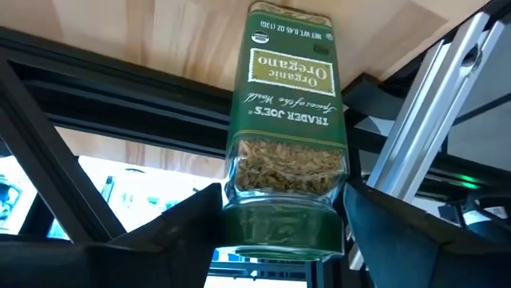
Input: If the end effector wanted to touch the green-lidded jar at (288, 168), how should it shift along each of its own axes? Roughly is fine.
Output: Estimate: 0 centimetres to the right, 2 centimetres up and 2 centimetres back.
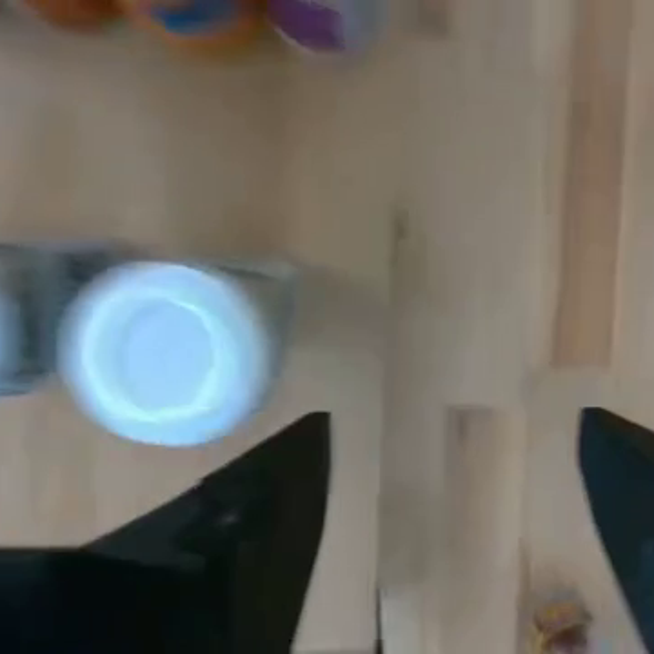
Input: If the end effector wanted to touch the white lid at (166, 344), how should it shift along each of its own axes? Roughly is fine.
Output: Estimate: 7 centimetres to the left, 1 centimetre up and 3 centimetres forward.
